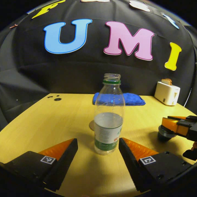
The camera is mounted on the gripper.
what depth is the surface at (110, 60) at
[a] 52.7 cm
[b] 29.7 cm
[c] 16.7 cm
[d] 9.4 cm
a
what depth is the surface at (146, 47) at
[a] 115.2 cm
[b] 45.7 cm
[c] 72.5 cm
b
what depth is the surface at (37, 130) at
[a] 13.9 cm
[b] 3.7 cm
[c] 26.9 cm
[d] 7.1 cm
c
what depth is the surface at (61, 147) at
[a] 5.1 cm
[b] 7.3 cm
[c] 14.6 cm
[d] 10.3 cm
d
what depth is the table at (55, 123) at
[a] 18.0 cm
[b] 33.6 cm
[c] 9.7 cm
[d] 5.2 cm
b
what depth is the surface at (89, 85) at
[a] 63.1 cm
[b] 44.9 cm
a
